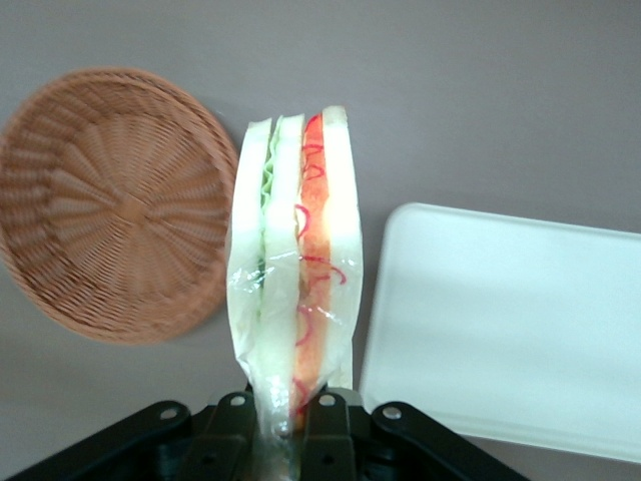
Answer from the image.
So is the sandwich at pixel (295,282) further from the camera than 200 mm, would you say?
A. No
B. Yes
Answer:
A
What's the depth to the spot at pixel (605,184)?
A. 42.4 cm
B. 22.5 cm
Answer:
A
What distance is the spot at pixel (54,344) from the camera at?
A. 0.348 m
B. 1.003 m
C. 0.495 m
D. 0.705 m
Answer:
C
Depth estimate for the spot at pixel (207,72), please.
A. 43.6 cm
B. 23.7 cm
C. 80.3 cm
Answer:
A
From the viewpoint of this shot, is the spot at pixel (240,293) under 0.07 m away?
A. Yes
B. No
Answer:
B
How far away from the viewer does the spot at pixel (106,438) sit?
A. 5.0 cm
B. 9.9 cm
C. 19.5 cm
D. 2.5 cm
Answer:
B
